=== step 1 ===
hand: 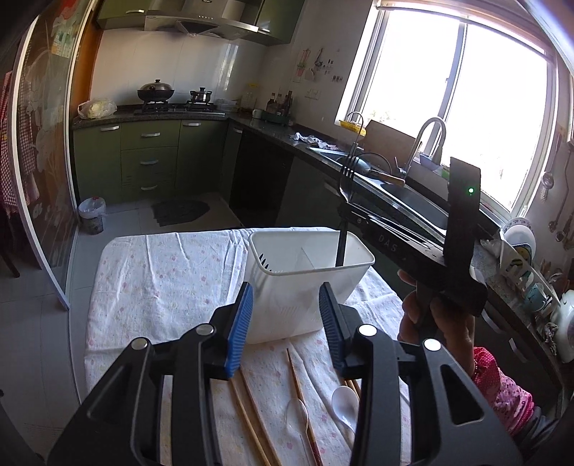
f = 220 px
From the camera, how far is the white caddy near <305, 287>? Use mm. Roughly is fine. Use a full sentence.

The estimated depth of the white caddy near <305, 287> from the camera is 223 mm.

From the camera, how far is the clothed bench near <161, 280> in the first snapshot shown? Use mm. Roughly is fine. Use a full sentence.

The camera is separated from the clothed bench near <161, 280> in the first snapshot shown by 329 mm.

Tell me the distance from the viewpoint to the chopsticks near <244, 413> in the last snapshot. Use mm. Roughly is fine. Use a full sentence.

The chopsticks near <244, 413> in the last snapshot has a depth from the camera of 196 mm.

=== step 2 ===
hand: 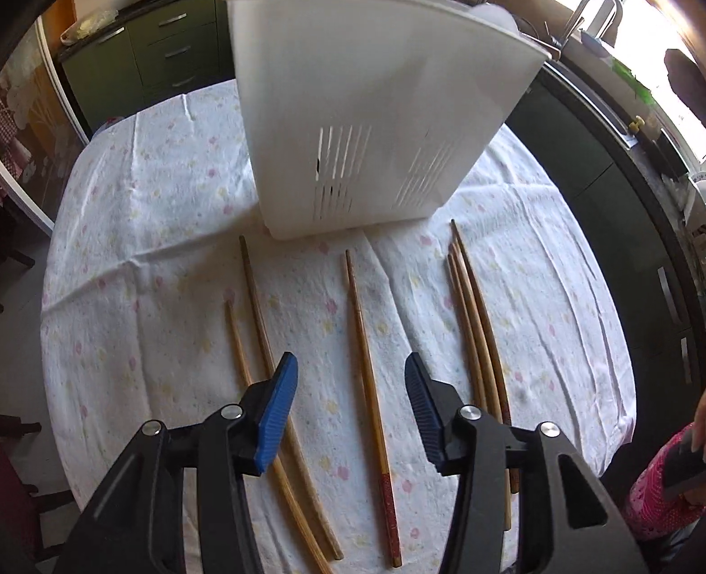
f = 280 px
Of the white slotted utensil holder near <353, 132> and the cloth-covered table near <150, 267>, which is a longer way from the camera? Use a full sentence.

Comparing how far the white slotted utensil holder near <353, 132> and the cloth-covered table near <150, 267> are from the camera, the farther is the cloth-covered table.

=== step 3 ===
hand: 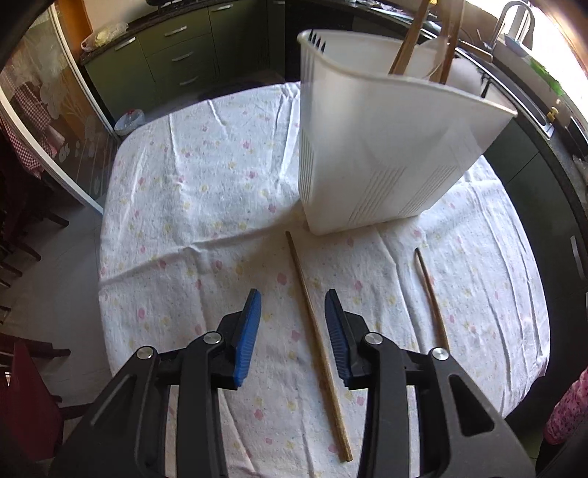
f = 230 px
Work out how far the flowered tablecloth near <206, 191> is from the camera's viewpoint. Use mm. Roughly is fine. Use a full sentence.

Along the camera's viewing axis, the flowered tablecloth near <206, 191> is 228 mm out.

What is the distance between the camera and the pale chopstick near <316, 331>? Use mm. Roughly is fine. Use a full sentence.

Along the camera's viewing axis, the pale chopstick near <316, 331> is 174 mm out.

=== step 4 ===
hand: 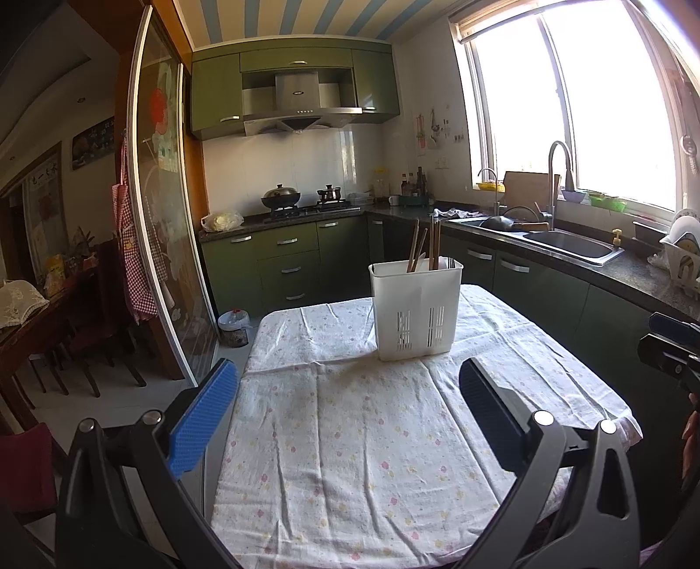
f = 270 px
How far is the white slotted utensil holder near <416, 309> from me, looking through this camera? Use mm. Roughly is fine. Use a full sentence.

The white slotted utensil holder near <416, 309> appears at a camera distance of 409 mm.

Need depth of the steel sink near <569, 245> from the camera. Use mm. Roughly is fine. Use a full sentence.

The camera is separated from the steel sink near <569, 245> by 893 mm.

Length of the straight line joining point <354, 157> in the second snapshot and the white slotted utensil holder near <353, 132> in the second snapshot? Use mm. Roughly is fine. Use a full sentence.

A string stretched from point <354, 157> in the second snapshot to the white slotted utensil holder near <353, 132> in the second snapshot would measure 18 mm.

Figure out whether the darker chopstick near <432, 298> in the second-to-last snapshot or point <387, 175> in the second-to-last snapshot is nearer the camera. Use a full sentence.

Of point <387, 175> in the second-to-last snapshot and the darker chopstick near <432, 298> in the second-to-last snapshot, the lower depth value goes to point <387, 175> in the second-to-last snapshot.

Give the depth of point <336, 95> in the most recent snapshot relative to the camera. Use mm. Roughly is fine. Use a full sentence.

Looking through the camera, point <336, 95> in the most recent snapshot is about 2116 mm away.

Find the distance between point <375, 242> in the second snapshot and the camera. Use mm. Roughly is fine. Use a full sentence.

Relative to the camera, point <375, 242> in the second snapshot sits at a depth of 198 mm.

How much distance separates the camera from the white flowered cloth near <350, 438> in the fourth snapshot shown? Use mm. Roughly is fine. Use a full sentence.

In camera coordinates, the white flowered cloth near <350, 438> in the fourth snapshot shown has a depth of 303 mm.

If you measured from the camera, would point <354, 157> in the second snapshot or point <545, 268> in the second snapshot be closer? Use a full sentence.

Of the two, point <354, 157> in the second snapshot and point <545, 268> in the second snapshot, the one nearest the camera is point <354, 157> in the second snapshot.

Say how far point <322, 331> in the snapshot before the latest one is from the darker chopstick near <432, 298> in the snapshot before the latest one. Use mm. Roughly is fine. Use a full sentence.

A string stretched from point <322, 331> in the snapshot before the latest one to the darker chopstick near <432, 298> in the snapshot before the latest one would measure 114 mm.

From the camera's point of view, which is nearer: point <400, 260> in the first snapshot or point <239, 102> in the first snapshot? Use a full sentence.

Between point <400, 260> in the first snapshot and point <239, 102> in the first snapshot, the one that comes first in depth is point <400, 260> in the first snapshot.

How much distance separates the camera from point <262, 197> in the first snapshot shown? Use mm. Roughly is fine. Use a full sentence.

Point <262, 197> in the first snapshot shown lies at roughly 1377 mm from the camera.

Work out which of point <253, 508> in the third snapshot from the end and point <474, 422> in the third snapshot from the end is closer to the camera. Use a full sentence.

In the comparison between point <253, 508> in the third snapshot from the end and point <474, 422> in the third snapshot from the end, the closer to the camera is point <474, 422> in the third snapshot from the end.

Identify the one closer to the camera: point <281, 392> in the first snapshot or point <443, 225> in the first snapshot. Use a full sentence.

Of point <281, 392> in the first snapshot and point <443, 225> in the first snapshot, the lower depth value goes to point <281, 392> in the first snapshot.

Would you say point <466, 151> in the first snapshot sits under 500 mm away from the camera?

nope

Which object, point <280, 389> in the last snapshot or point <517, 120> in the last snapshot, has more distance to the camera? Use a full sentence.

In terms of distance to the camera, between point <280, 389> in the last snapshot and point <517, 120> in the last snapshot the larger belongs to point <517, 120> in the last snapshot.

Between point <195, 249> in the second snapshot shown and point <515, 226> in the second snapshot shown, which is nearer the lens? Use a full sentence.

In the comparison between point <515, 226> in the second snapshot shown and point <195, 249> in the second snapshot shown, the closer to the camera is point <195, 249> in the second snapshot shown.

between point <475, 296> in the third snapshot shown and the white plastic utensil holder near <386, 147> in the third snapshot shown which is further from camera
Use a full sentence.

Of point <475, 296> in the third snapshot shown and the white plastic utensil holder near <386, 147> in the third snapshot shown, the more distant from the viewpoint is point <475, 296> in the third snapshot shown.

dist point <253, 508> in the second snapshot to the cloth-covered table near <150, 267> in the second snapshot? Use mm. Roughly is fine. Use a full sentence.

The straight-line distance between point <253, 508> in the second snapshot and the cloth-covered table near <150, 267> in the second snapshot is 178 mm.

